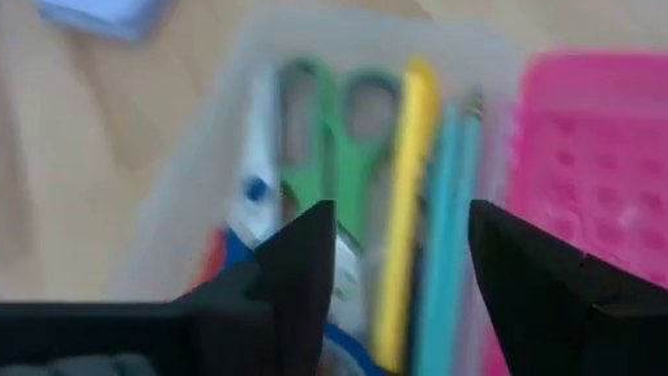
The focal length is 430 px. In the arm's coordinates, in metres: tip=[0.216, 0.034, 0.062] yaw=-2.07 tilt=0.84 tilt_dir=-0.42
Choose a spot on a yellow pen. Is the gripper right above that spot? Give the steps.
Yellow pen: at (401, 205)
Going straight down, the gripper lands at: (401, 266)
Error right in the image ≈ 0.000 m
Error up in the image ≈ 0.025 m
Image right, in the arm's axes = (cos(yaw), sin(yaw)) = (cos(-2.07), sin(-2.07)) = (-0.479, -0.878)
Image up, in the arm's axes = (-sin(yaw), cos(yaw)) = (0.878, -0.479)
Move = error right × image right + error up × image up = 0.000 × (-0.479, -0.878) + 0.025 × (0.878, -0.479) = (0.022, -0.012) m
Target = tip + move = (0.216, 0.034) + (0.022, -0.012) = (0.238, 0.022) m
Distance to move = √(0.022² + (-0.012)²) = 0.025 m
Lined up (within 0.02 m)? 0.025 ≥ 0.02, so no
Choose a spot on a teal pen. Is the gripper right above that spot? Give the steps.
Teal pen: at (448, 219)
Going straight down, the gripper lands at: (401, 266)
Error right in the image ≈ 0.019 m
Error up in the image ≈ 0.018 m
Image right, in the arm's axes = (cos(yaw), sin(yaw)) = (cos(-2.07), sin(-2.07)) = (-0.479, -0.878)
Image up, in the arm's axes = (-sin(yaw), cos(yaw)) = (0.878, -0.479)
Move = error right × image right + error up × image up = 0.019 × (-0.479, -0.878) + 0.018 × (0.878, -0.479) = (0.007, -0.025) m
Target = tip + move = (0.216, 0.034) + (0.007, -0.025) = (0.223, 0.009) m
Distance to move = √(0.007² + (-0.025)²) = 0.026 m
Lined up (within 0.02 m)? 0.026 ≥ 0.02, so no
